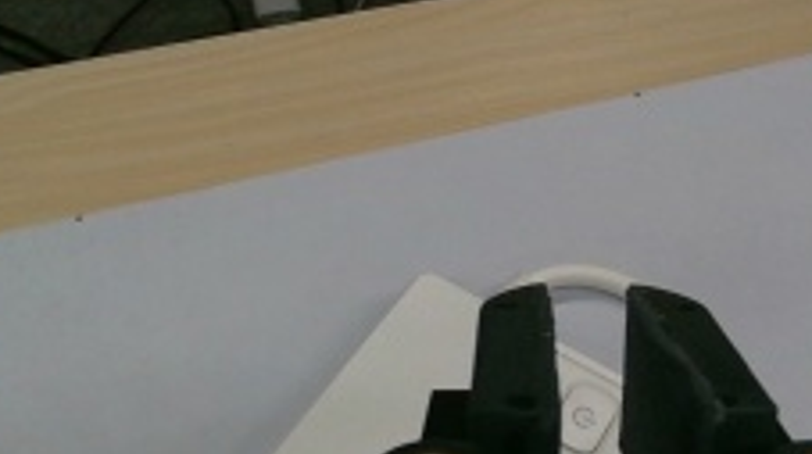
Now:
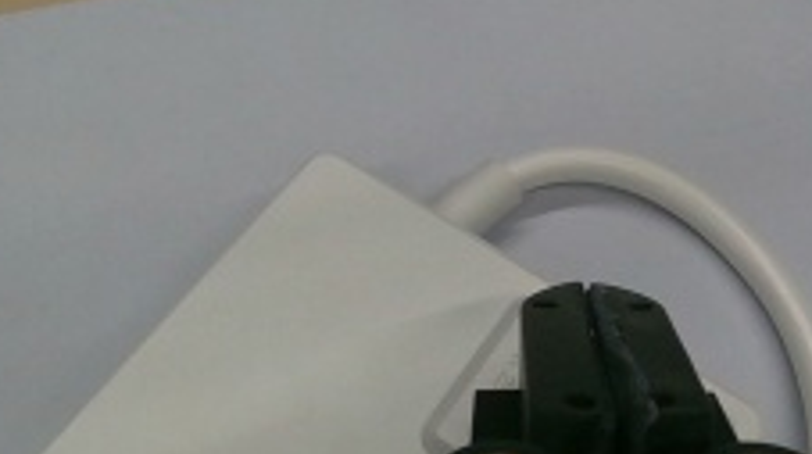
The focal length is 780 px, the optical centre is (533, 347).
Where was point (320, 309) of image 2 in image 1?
[434, 363]
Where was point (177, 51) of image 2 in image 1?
[312, 210]
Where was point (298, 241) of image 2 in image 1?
[417, 325]
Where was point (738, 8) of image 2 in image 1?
[674, 170]
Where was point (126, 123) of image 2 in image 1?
[284, 257]
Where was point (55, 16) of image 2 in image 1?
[231, 190]
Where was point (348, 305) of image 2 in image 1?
[450, 361]
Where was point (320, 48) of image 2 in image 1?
[404, 205]
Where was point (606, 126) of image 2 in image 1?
[592, 250]
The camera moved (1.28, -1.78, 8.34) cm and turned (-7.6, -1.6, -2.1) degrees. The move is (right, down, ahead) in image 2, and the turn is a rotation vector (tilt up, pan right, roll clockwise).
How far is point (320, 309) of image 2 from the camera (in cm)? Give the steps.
In image 1: (434, 363)
Lens distortion: small
With the camera's turn undone = (434, 363) rotated by (7.6, 1.6, 2.1) degrees = (457, 256)
Shift in x = 457 - 320 = 137 px
Pixels from centre = 457 - 533 = -76 px
Depth = (focal length × move right - pixels from centre × move ahead) / shift = (780 × 1.28 - (-76) × 8.34) / 137 = (998.4 - (-633.84)) / 137 = 1632.24 / 137 = 11.9 cm
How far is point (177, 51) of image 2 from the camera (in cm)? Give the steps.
In image 1: (312, 210)
Lens distortion: small
With the camera's turn undone = (312, 210) rotated by (7.6, 1.6, 2.1) degrees = (336, 94)
Shift in x = 336 - 177 = 159 px
Pixels from centre = 336 - 533 = -197 px
Depth = (focal length × move right - pixels from centre × move ahead) / shift = (780 × 1.28 - (-197) × 8.34) / 159 = (998.4 - (-1642.98)) / 159 = 2641.38 / 159 = 16.6 cm
